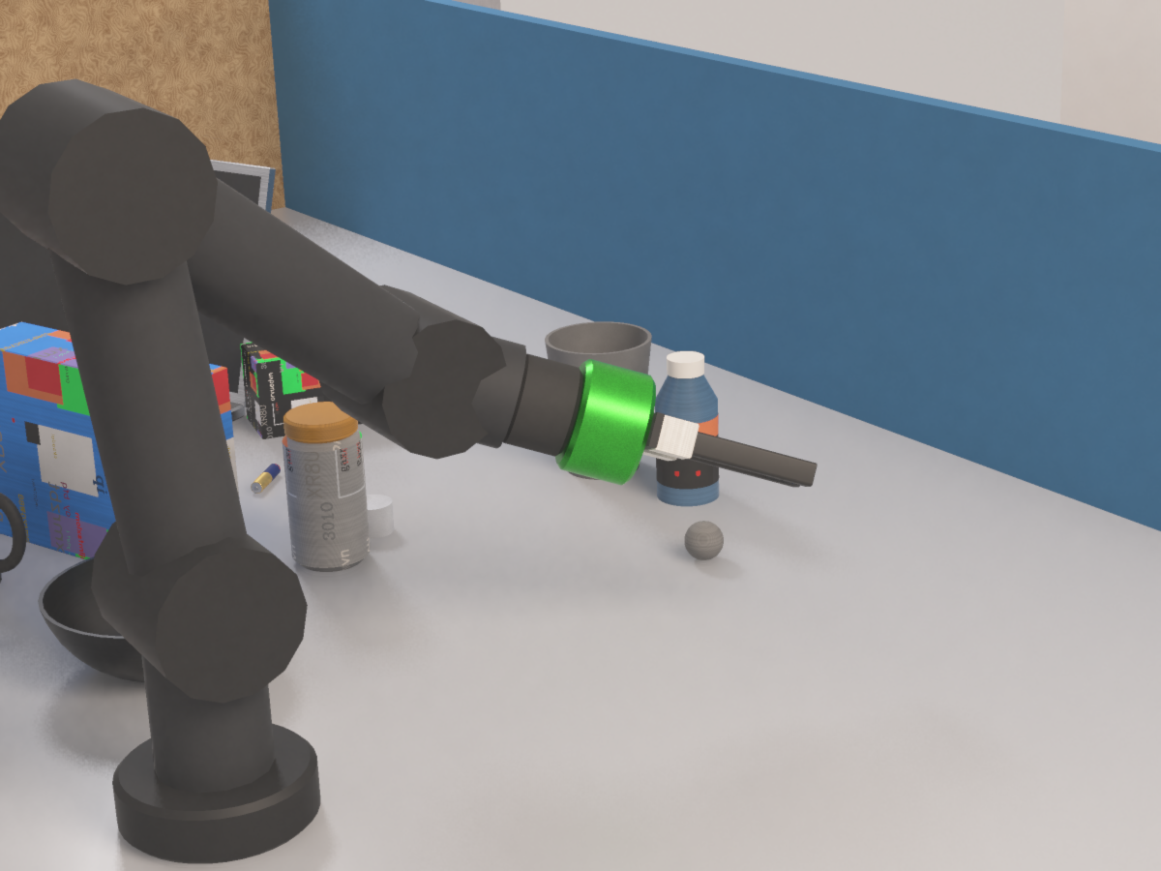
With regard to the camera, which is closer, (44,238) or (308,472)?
(44,238)

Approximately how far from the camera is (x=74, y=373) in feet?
5.51

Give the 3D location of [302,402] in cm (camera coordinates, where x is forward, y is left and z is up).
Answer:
(198.6, 24.6, 3.0)

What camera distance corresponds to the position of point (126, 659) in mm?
1488

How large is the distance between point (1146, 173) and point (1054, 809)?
0.54 m

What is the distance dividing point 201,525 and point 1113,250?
775 mm

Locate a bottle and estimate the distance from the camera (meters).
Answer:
(695, 406), 1.775 meters

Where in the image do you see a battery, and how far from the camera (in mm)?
[265, 478], 1870 mm

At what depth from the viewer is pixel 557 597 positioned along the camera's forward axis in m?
1.65

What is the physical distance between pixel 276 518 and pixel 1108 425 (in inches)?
26.06

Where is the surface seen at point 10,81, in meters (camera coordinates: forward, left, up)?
(2.518, 0.639, 0.396)

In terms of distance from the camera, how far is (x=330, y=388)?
1504 millimetres

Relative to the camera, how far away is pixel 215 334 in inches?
80.91

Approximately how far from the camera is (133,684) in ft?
5.03

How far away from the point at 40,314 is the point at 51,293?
0.03m

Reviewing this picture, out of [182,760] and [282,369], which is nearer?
[182,760]

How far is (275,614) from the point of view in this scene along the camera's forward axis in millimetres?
1285

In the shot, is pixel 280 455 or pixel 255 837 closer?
pixel 255 837

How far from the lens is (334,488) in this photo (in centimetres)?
167.6
